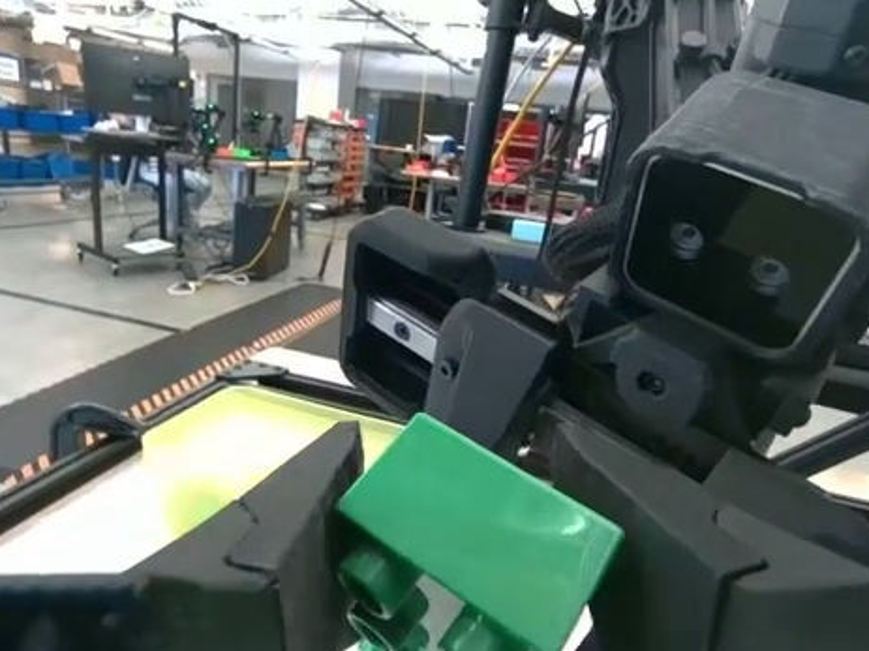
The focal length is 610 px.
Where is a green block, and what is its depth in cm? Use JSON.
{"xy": [468, 524], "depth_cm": 7.3}
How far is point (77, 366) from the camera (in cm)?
258.8
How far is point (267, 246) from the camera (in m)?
4.031
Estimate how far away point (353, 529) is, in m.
0.078
